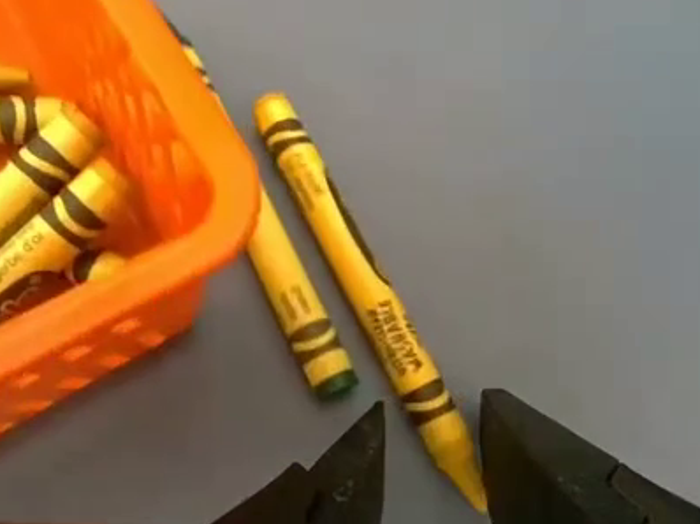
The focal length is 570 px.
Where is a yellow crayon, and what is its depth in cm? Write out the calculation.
Pixel: (405, 357)
Edge pixels: (266, 95), (484, 509)
Apparent size = sqrt((484 - 266)**2 + (509 - 95)**2) = 468 px
True size ~ 9.4 cm
Distance = focal length * true size / apparent size = 570 * 9.4 / 468 = 11.4 cm
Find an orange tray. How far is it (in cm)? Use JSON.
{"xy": [146, 108], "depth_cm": 7.5}
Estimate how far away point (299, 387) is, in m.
0.111
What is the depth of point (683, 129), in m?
0.136
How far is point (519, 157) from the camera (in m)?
0.129
